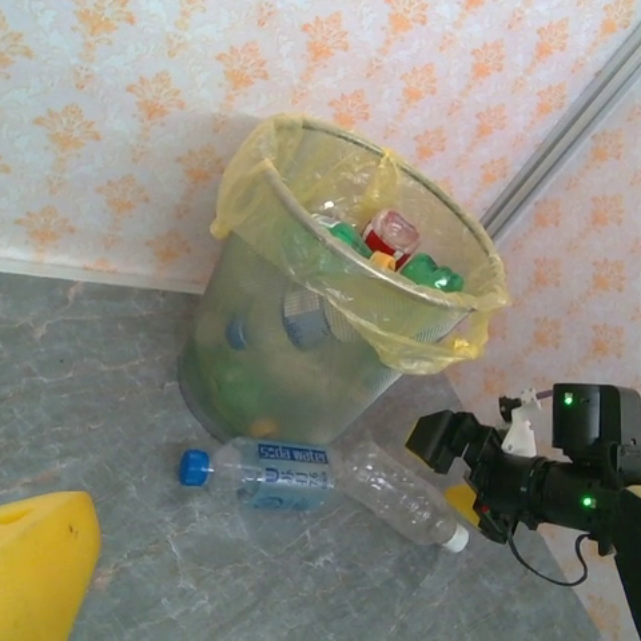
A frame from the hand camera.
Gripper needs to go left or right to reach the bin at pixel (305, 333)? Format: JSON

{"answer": "left"}

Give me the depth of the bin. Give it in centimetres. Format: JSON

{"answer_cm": 44.7}

